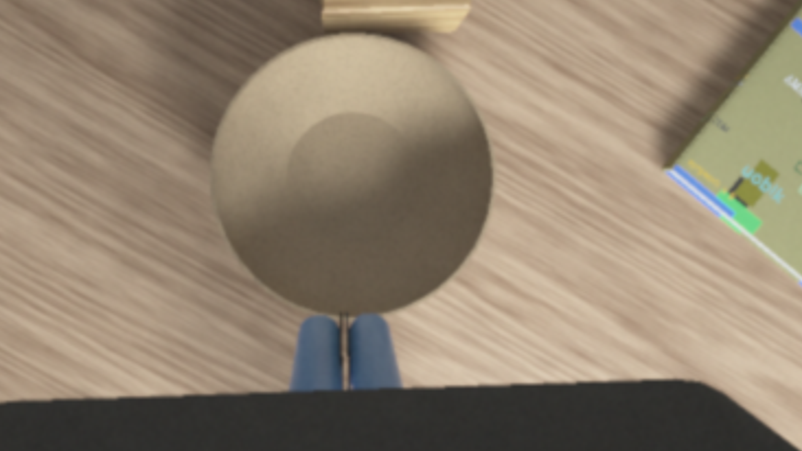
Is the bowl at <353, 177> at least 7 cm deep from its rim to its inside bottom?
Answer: No.
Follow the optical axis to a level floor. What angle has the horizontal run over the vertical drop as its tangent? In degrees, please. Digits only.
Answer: 7
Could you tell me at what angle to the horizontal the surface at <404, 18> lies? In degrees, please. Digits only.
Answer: 89
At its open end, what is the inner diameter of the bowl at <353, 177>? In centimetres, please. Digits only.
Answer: 14
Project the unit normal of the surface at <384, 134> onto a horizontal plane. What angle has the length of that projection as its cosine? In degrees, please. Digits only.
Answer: 88
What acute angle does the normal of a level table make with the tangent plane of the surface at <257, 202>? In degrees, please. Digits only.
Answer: 53
